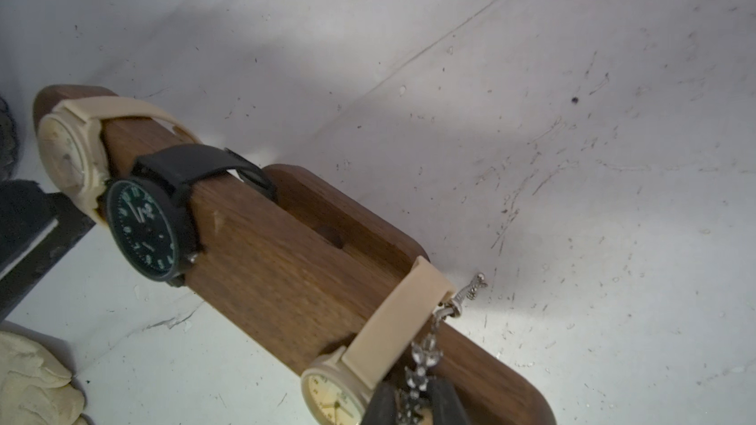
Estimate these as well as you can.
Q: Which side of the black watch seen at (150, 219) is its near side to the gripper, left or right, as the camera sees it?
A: right
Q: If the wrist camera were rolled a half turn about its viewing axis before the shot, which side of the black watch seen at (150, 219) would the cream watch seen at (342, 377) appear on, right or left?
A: left
